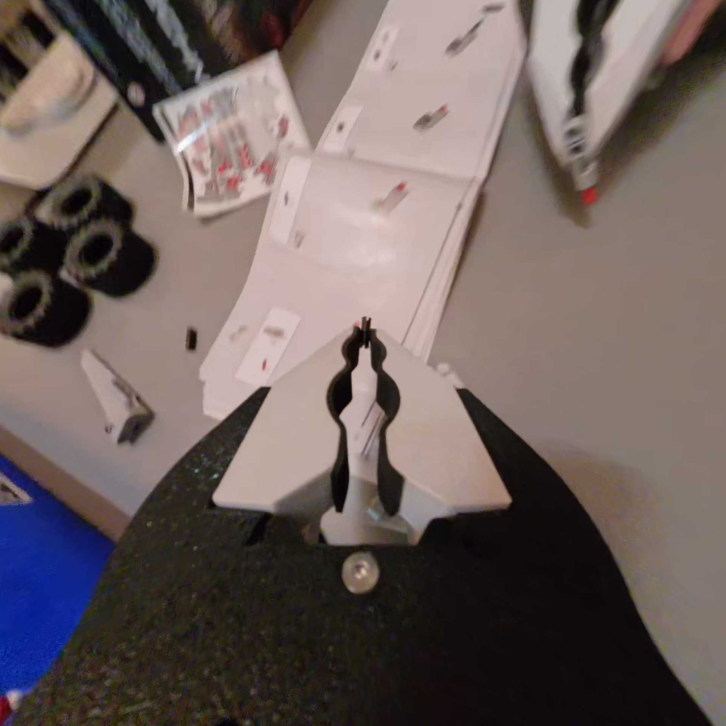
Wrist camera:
Operator: Which one's further back, the small black pin located at <191, 338> or the spot at pixel <418, 386>?
Robot: the small black pin located at <191, 338>
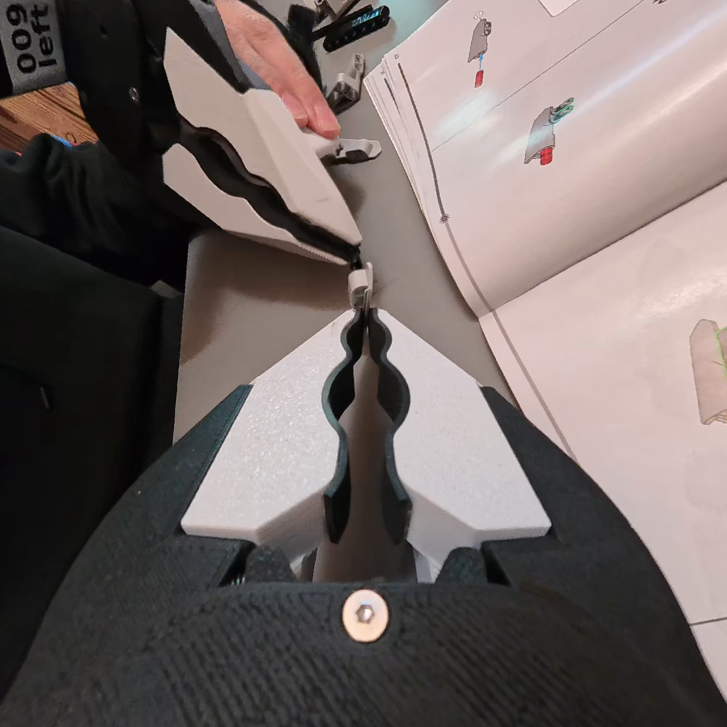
Operator: Which one's further back, the spot at pixel <78, 545> or the small grey lego assembly located at <360, 284>?
Robot: the spot at pixel <78, 545>
